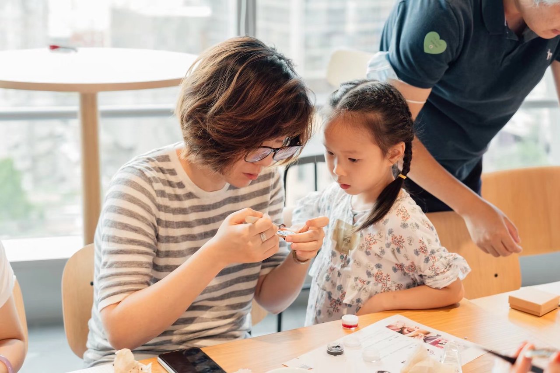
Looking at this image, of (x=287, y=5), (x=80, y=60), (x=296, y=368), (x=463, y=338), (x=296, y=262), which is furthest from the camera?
(x=287, y=5)

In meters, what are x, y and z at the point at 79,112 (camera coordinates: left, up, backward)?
(0.72, 0.27, -2.13)

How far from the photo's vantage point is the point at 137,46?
3104 mm

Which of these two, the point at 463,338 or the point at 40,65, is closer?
the point at 463,338

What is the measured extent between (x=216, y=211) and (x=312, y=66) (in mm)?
2146

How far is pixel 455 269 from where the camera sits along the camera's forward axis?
54.1 inches

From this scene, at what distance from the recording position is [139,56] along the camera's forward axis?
2283mm

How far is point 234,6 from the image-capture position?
125 inches

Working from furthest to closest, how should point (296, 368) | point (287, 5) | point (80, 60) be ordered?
point (287, 5) > point (80, 60) > point (296, 368)

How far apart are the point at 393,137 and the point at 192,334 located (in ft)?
2.20

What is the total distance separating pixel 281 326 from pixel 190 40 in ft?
5.49

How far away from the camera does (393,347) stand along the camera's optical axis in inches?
44.3

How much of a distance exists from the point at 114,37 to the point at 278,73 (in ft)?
6.93

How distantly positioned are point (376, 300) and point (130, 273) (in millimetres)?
559

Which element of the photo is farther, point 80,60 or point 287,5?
point 287,5

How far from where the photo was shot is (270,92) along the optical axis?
3.88ft

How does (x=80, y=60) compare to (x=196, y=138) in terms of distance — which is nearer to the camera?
(x=196, y=138)

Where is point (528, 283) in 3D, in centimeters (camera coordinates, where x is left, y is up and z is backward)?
(-147, -57, -353)

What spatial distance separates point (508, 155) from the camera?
154 inches

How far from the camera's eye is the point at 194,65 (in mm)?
1266

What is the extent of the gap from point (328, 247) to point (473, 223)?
1.28 feet

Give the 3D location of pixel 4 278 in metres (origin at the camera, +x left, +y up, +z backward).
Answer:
(0.53, -0.18, -1.15)

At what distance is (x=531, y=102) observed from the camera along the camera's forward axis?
12.4 feet
